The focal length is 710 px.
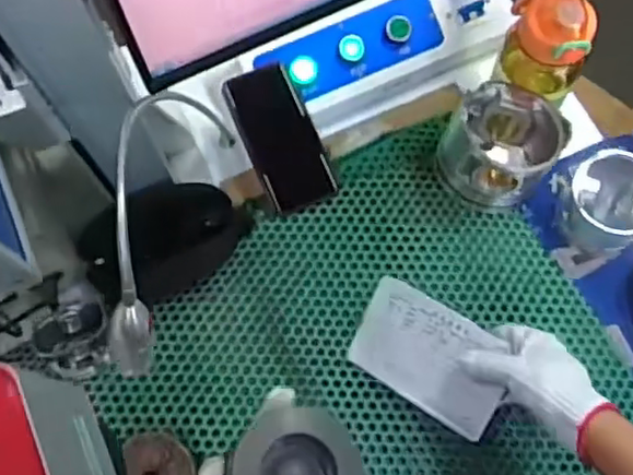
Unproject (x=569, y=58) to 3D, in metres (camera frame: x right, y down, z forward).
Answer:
(0.248, -0.176, 0.699)

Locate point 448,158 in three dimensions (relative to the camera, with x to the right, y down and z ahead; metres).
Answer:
(0.143, -0.085, 0.771)

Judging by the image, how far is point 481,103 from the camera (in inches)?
29.93

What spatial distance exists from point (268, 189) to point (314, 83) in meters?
0.136

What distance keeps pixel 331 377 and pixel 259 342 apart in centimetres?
8.2

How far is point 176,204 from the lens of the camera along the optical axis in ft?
2.480

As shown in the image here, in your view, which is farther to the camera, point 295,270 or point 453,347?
point 295,270

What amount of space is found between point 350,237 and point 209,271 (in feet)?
0.513

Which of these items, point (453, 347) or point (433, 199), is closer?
point (453, 347)

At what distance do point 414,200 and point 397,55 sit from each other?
17.7cm

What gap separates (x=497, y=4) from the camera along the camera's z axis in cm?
83.9

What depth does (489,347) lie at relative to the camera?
65.4 centimetres

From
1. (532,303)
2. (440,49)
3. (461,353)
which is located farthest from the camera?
(440,49)

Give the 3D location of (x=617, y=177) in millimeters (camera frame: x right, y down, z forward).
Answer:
(324, -65, 770)

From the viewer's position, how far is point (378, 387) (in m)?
0.718

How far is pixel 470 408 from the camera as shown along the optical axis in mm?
666

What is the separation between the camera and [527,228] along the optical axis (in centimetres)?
78.8

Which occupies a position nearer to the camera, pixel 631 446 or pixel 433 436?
pixel 631 446

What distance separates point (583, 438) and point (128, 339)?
1.172 ft

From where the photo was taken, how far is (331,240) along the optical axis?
77.8 cm

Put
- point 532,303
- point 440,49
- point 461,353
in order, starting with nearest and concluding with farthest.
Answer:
point 461,353 → point 532,303 → point 440,49

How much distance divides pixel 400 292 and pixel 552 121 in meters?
0.247

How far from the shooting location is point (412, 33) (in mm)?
831
